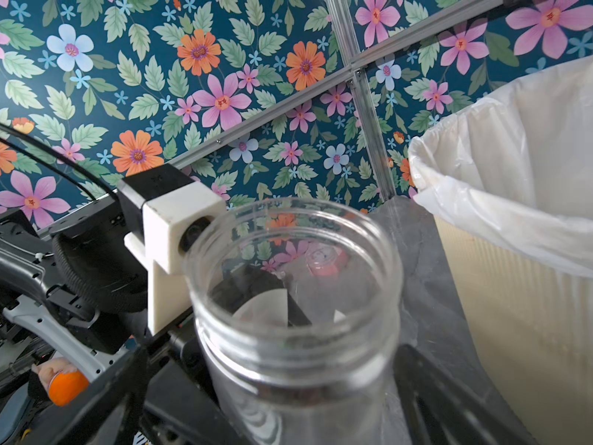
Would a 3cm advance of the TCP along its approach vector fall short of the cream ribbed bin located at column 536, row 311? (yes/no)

Yes.

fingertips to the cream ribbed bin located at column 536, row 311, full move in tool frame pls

Right: 18.5cm, down: 4.3cm, forward: 6.5cm.

